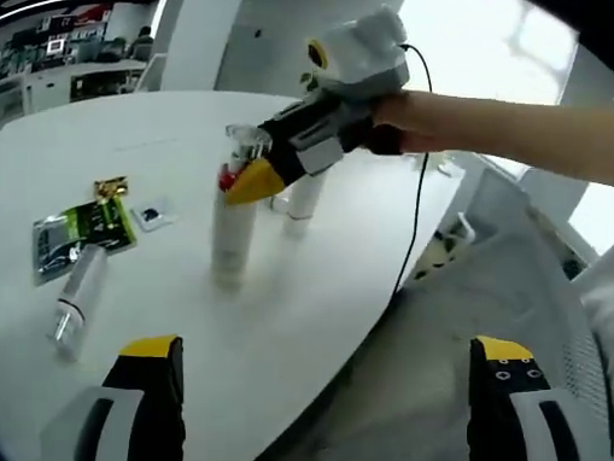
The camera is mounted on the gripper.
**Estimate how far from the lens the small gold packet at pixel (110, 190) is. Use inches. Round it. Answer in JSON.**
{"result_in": 13}

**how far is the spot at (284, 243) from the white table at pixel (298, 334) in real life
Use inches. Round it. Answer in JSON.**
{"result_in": 6}

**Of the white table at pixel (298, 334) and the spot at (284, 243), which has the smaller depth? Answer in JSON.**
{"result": "white table at pixel (298, 334)"}

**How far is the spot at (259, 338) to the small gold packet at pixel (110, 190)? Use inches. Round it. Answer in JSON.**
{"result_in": 13}

